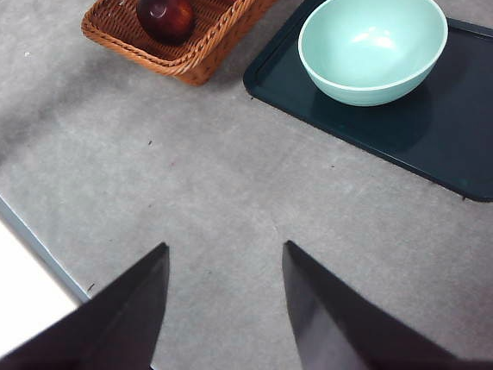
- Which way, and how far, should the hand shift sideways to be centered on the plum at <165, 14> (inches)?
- 2.6 in to the left, approximately.
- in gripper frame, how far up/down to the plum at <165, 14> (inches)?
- Shift 2.7 in up.
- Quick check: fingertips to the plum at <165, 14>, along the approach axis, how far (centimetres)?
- It's 37.2 cm.
